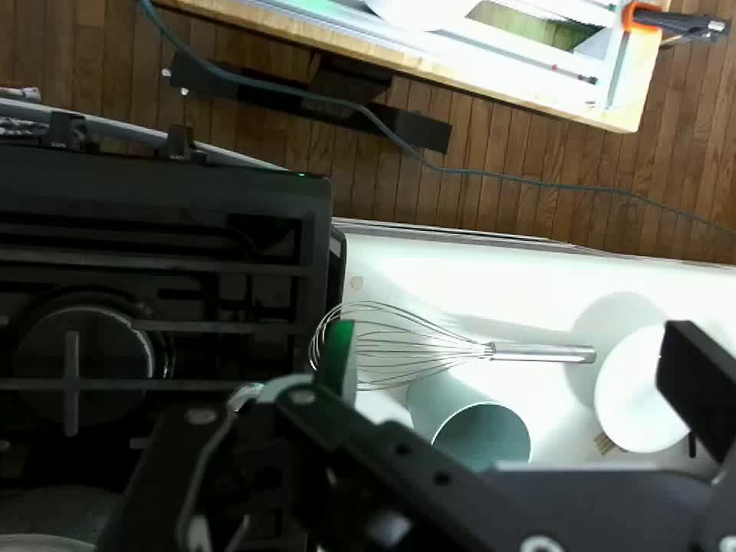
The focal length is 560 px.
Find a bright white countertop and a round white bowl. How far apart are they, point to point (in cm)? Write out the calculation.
Bright white countertop: pixel (429, 269), depth ≈ 53.6 cm
Round white bowl: pixel (632, 395), depth ≈ 58.6 cm
Offset across the image ≈ 25.0 cm
Depth offset = 58.6 - 53.6 = 5.0 cm
Distance = √(offset across the image² + depth offset²) = √(25.0² + 5.0²) = 25.5 cm
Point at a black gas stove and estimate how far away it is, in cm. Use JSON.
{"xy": [138, 184], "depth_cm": 43.7}
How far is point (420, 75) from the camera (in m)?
0.593
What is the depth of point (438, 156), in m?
1.435
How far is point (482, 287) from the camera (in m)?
0.552
